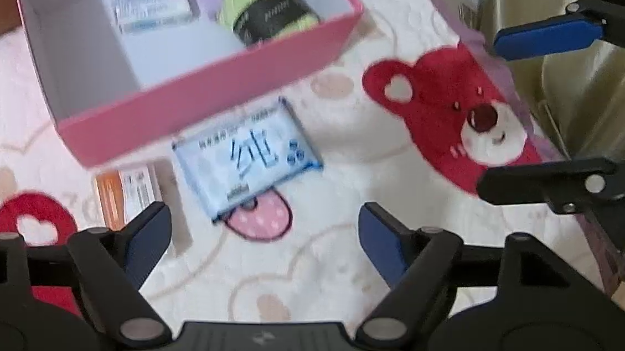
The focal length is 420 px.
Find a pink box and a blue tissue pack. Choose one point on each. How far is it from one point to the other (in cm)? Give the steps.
Pink box: at (202, 99), depth ≈ 36.3 cm
Blue tissue pack: at (249, 157), depth ≈ 39.2 cm
Difference across the image ≈ 6.7 cm
Depth difference = 39.2 - 36.3 = 2.9 cm
Total distance = √(difference across the image² + depth difference²) = √(6.7² + 2.9²) = 7.3 cm
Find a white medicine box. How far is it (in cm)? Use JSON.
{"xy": [152, 8], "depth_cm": 43.0}
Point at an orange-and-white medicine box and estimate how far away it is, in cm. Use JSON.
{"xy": [135, 195], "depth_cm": 35.1}
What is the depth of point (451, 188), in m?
0.424
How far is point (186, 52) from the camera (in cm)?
44.0
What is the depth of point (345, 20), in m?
0.373
